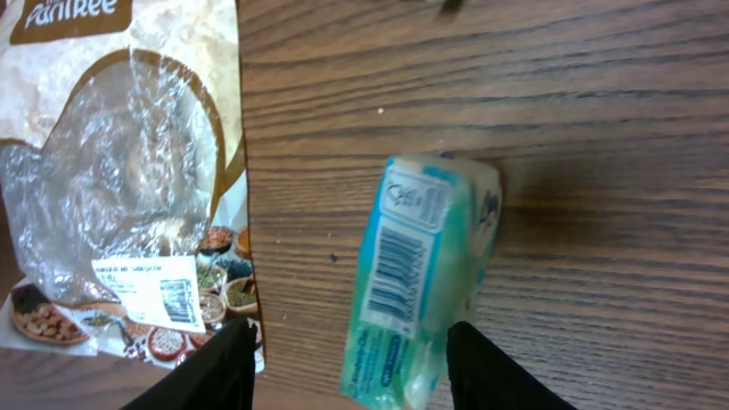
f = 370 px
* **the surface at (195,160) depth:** 17.4 centimetres.
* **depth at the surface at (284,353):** 18.3 centimetres.
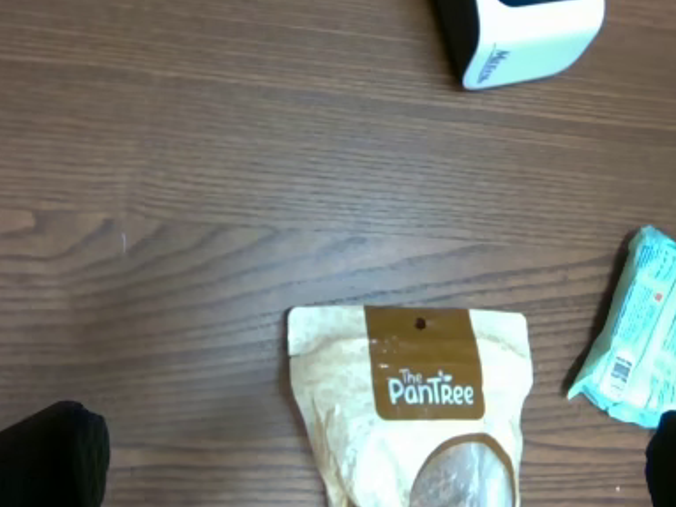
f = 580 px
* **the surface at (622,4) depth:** 41.6 centimetres.
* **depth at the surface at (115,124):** 33.8 centimetres.
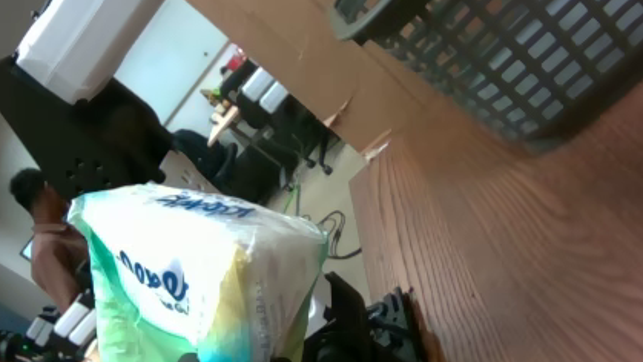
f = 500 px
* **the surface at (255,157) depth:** 373.2 centimetres.
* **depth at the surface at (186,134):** 380.5 centimetres.
